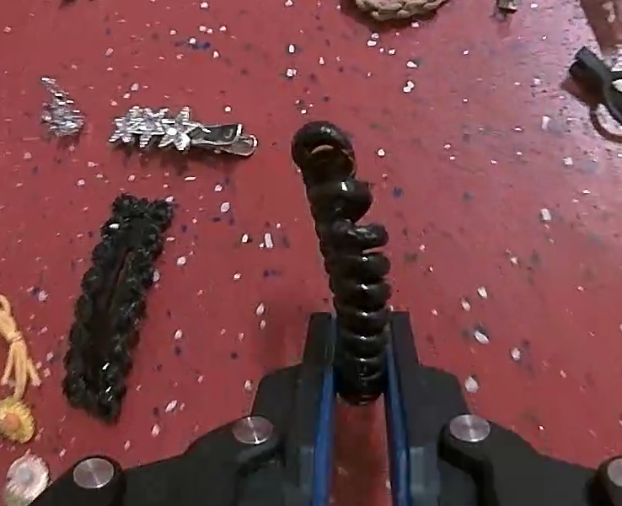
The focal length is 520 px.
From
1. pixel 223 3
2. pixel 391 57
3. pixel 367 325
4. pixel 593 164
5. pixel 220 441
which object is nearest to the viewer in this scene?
pixel 220 441

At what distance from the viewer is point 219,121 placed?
7.24 inches

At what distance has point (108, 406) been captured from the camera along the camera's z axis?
0.549 ft

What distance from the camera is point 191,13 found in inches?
7.91

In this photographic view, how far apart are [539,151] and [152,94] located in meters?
0.148

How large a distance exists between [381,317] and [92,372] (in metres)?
0.119

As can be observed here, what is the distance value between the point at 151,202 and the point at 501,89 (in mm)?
129

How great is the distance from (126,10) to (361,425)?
203 millimetres

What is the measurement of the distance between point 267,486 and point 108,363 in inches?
4.63

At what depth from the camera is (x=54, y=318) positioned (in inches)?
7.40

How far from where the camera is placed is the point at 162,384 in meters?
0.169

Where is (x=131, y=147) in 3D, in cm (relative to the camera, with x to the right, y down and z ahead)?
(-7.2, -4.0, 19.3)

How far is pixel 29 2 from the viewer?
242 millimetres

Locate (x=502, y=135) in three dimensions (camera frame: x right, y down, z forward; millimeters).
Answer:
(61, -37, 154)

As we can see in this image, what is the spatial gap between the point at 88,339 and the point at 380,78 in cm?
13.8

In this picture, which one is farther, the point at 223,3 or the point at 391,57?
the point at 223,3

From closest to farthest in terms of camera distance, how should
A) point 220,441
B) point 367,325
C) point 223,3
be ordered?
1. point 220,441
2. point 367,325
3. point 223,3

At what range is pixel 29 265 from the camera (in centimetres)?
19.7

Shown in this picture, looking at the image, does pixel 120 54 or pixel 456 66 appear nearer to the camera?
pixel 456 66

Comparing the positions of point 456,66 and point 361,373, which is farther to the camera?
point 456,66

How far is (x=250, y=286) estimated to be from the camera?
167 millimetres

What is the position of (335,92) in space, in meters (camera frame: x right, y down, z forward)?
(0.008, -0.055, 0.173)

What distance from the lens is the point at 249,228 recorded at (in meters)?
0.172
